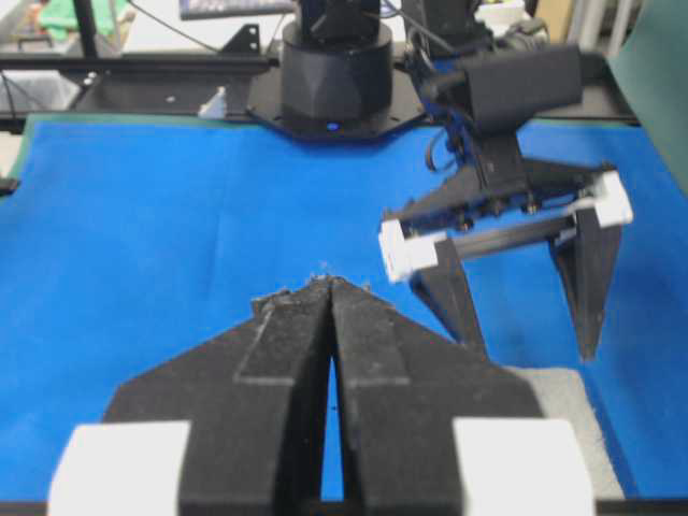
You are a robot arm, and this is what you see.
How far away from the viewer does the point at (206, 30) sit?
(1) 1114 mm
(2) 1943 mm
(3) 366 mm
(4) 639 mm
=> 1
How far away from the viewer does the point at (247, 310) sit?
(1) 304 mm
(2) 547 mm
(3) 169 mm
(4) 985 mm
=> 2
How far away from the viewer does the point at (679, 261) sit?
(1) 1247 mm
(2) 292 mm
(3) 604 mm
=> 3
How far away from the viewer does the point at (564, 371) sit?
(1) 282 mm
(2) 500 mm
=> 2
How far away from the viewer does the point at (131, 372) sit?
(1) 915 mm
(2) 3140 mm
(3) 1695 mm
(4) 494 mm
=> 4
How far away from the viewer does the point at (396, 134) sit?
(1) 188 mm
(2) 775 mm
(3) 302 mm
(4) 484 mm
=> 2
